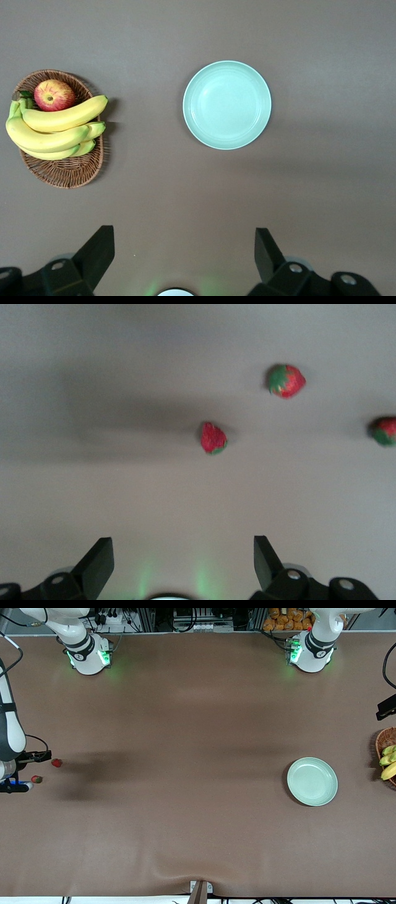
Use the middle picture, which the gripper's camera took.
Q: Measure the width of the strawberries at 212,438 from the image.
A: roughly 3.0 centimeters
